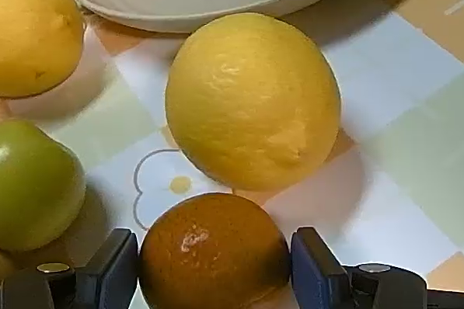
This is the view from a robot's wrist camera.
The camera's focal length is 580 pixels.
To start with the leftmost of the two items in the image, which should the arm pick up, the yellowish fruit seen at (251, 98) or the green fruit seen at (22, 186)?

the green fruit

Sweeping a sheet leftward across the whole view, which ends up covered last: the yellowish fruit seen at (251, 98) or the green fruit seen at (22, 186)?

the green fruit

